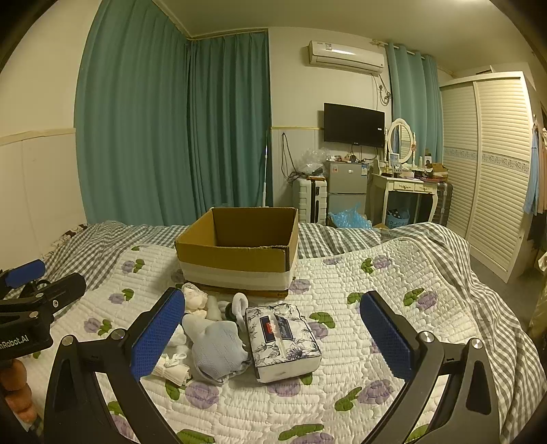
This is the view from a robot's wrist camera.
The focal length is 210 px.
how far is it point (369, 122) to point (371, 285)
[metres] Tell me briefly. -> approx 2.18 meters
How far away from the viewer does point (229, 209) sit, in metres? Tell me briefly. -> Depth: 0.51 meters.
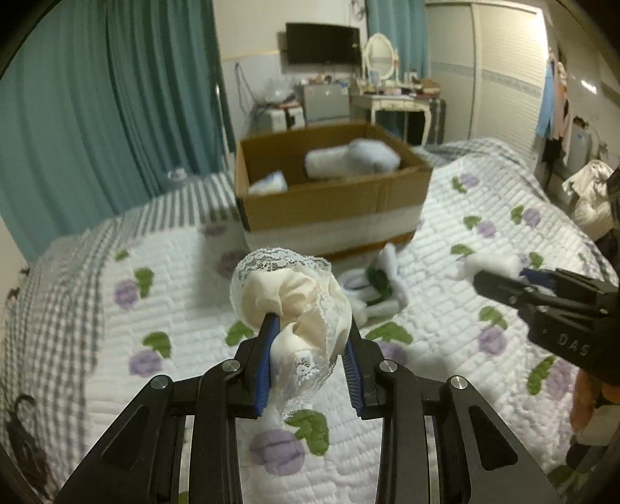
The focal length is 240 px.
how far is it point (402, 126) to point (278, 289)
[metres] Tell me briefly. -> approx 2.73 meters
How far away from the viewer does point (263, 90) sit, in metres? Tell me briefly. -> Depth: 1.63 meters.
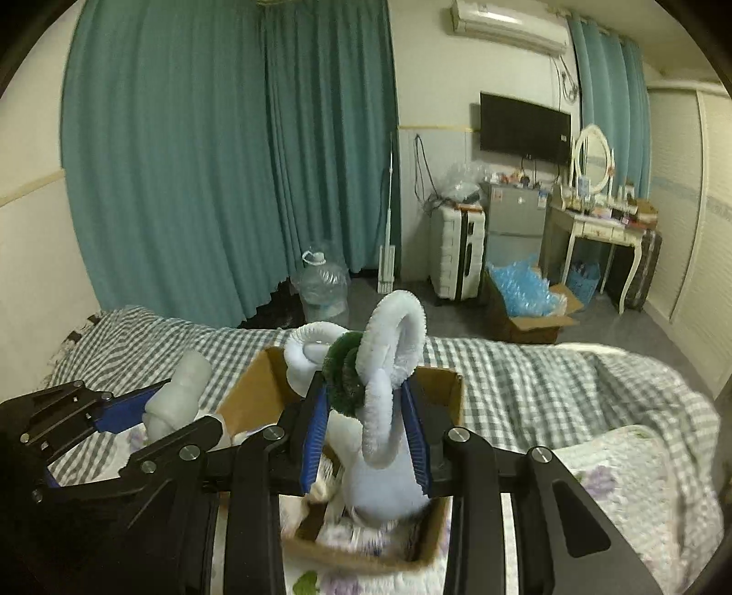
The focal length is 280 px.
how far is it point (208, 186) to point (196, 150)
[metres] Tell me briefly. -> approx 0.21 meters
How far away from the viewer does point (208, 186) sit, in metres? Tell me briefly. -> Depth: 1.17 meters.
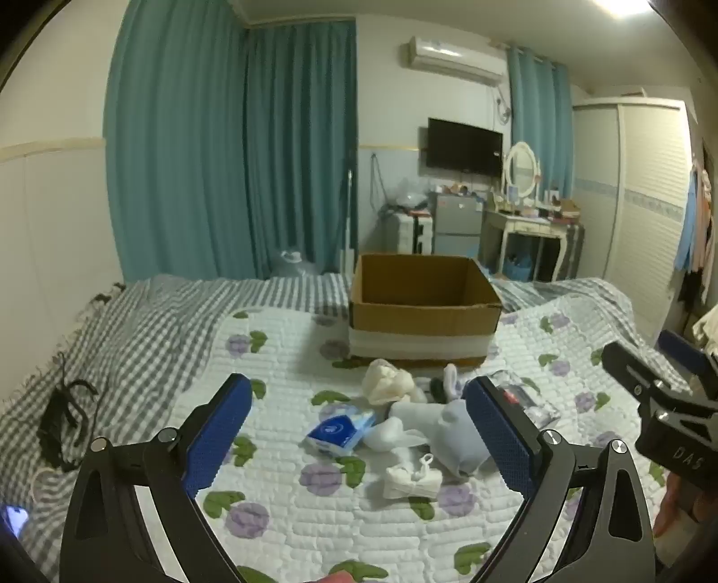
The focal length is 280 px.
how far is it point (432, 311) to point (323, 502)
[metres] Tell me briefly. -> approx 0.26 meters
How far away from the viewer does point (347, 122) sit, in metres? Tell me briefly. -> Depth: 1.92 meters.
